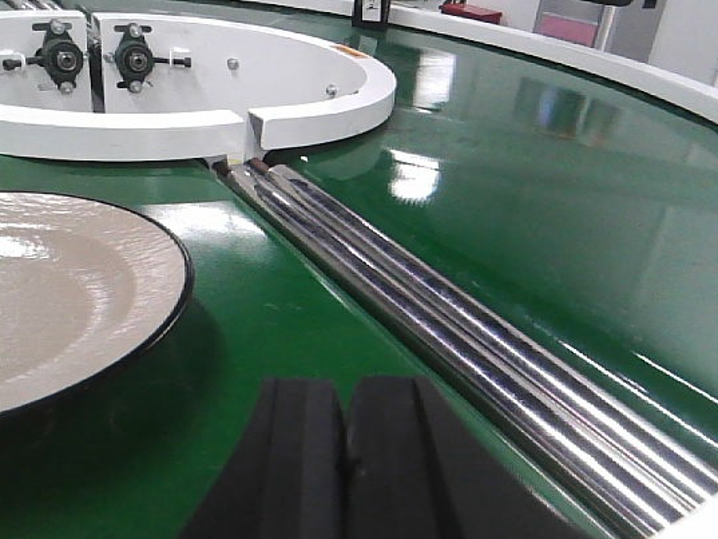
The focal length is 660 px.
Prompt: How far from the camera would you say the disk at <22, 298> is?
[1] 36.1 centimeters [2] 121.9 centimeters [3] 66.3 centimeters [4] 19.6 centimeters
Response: 1

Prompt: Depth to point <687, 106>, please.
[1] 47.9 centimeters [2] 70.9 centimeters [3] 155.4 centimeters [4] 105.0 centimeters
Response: 4

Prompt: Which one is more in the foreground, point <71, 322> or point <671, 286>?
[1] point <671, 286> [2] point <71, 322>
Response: 2

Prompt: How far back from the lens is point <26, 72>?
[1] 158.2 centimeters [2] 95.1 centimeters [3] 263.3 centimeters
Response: 2

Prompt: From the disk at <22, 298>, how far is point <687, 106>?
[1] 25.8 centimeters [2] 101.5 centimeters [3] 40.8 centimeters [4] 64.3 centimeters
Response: 2

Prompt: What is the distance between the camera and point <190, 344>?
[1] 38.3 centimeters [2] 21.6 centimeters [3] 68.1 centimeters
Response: 1

